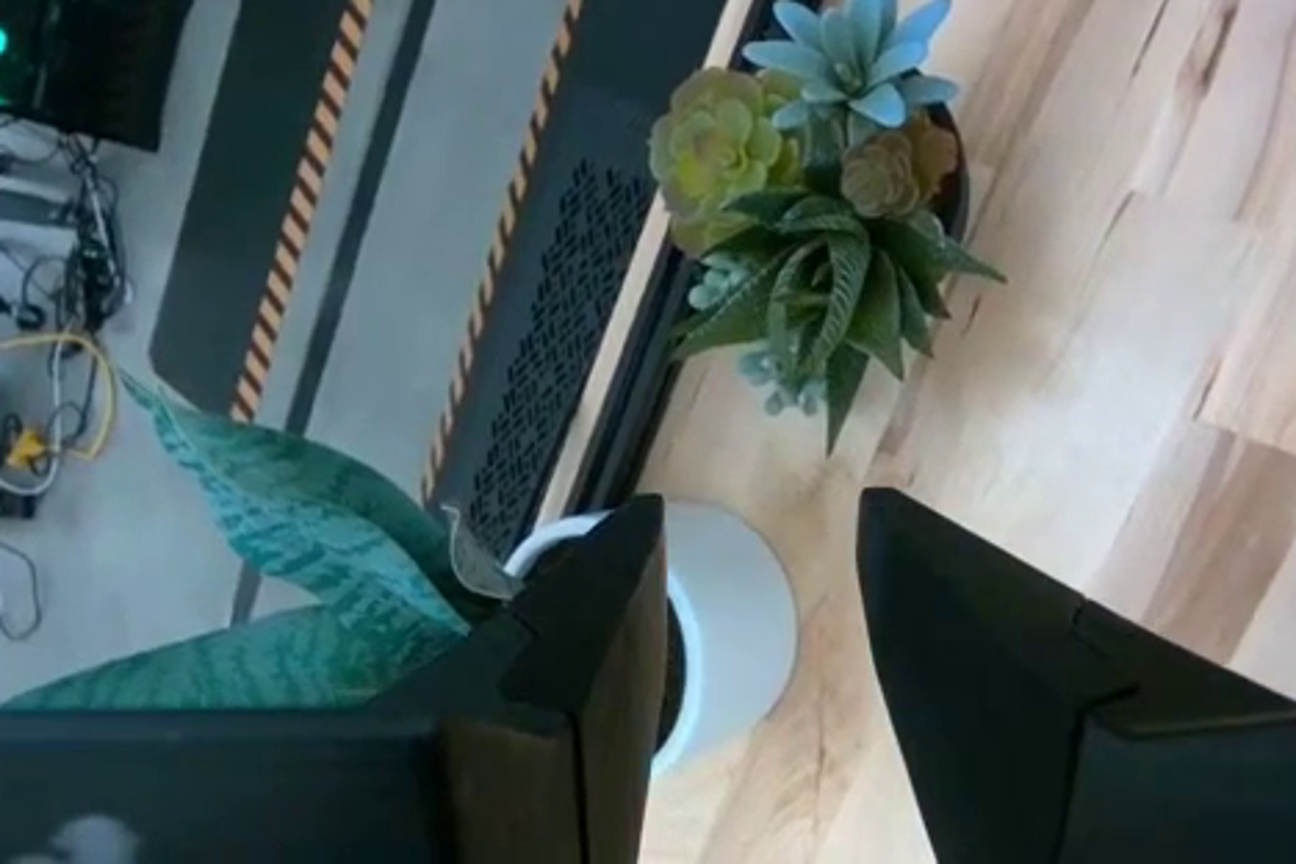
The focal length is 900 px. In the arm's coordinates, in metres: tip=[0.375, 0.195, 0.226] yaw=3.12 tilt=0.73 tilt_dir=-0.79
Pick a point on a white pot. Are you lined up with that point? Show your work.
White pot: pixel (732, 602)
Going straight down, the gripper lands at: (1082, 508)
Gap right in the image ≈ -0.113 m
Gap up in the image ≈ -0.033 m
Image right, in the arm's axes = (cos(yaw), sin(yaw)) = (cos(3.12), sin(3.12)) = (-1.000, 0.022)
Image up, in the arm's axes = (-sin(yaw), cos(yaw)) = (-0.022, -1.000)
Move = gap right × image right + gap up × image up = -0.113 × (-1.000, 0.022) + (-0.033) × (-0.022, -1.000) = (0.114, 0.031) m
Target = tip + move = (0.375, 0.195) + (0.114, 0.031) = (0.489, 0.226) m
Distance to move = √(0.114² + 0.031²) = 0.118 m
Lined up (within 0.02 m)? 0.118 ≥ 0.02, so no
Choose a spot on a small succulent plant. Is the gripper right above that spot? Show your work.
Small succulent plant: pixel (823, 294)
Going straight down, the gripper lands at: (1082, 508)
Gap right in the image ≈ -0.047 m
Gap up in the image ≈ 0.060 m
Image right, in the arm's axes = (cos(yaw), sin(yaw)) = (cos(3.12), sin(3.12)) = (-1.000, 0.022)
Image up, in the arm's axes = (-sin(yaw), cos(yaw)) = (-0.022, -1.000)
Move = gap right × image right + gap up × image up = -0.047 × (-1.000, 0.022) + 0.060 × (-0.022, -1.000) = (0.046, -0.061) m
Target = tip + move = (0.375, 0.195) + (0.046, -0.061) = (0.421, 0.134) m
Distance to move = √(0.046² + (-0.061)²) = 0.076 m
Lined up (within 0.02 m)? 0.076 ≥ 0.02, so no
